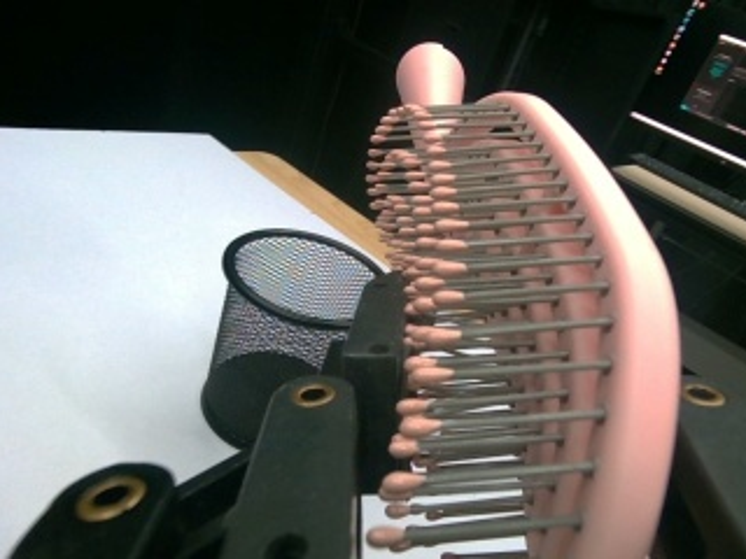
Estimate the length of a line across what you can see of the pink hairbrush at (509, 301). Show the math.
Actual size ≈ 4.0 cm
Endpoints: (411, 301), (672, 301)
Size in pixels = 672 − 411 = 261 px
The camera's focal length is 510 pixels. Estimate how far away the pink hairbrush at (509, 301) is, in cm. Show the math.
Depth = focal length × actual size ÷ size in pixels = 510 × 4.0 ÷ 261 = 7.8 cm
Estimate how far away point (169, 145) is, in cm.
55.9
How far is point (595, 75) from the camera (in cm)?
160.7
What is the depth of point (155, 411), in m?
0.276
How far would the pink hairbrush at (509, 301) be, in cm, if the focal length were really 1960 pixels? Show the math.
Depth = focal length × actual size ÷ size in pixels = 1960 × 4.0 ÷ 261 = 30.0 cm
